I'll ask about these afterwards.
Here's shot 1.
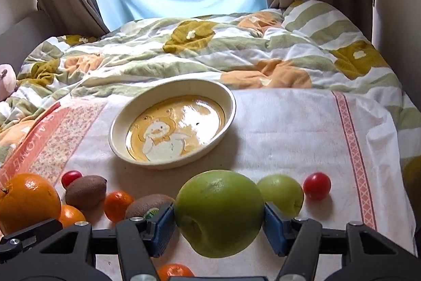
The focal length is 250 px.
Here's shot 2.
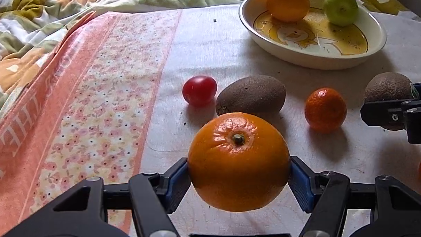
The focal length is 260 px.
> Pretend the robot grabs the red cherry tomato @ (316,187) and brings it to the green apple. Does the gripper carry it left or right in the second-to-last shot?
left
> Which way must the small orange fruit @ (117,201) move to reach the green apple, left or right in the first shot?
right
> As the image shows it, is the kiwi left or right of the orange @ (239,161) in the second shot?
right
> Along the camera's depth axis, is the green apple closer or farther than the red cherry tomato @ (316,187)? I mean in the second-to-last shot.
closer
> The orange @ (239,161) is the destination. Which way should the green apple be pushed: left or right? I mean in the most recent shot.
left
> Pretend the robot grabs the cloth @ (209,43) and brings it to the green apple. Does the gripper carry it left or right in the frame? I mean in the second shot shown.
right
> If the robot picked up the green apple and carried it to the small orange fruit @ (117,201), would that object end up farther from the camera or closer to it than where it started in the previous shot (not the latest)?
farther
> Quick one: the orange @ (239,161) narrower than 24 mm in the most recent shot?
No
